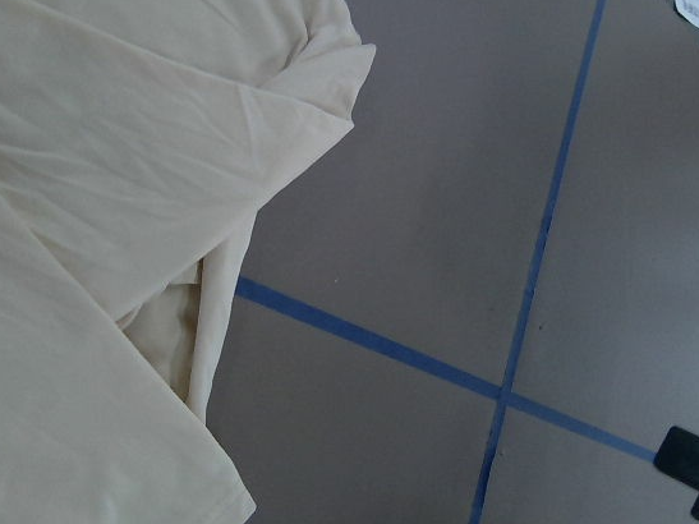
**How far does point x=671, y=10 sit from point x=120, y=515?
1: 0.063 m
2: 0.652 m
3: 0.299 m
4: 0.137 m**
2

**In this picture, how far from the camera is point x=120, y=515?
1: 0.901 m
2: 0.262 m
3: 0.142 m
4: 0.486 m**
2

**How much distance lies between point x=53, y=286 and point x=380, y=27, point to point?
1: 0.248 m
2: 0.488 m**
1

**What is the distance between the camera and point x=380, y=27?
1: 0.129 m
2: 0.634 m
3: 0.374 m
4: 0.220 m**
3

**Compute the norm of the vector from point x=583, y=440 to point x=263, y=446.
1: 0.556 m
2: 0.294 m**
2

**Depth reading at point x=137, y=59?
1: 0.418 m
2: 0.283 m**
2

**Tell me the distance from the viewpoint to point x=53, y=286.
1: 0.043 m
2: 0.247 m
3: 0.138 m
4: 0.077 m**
2

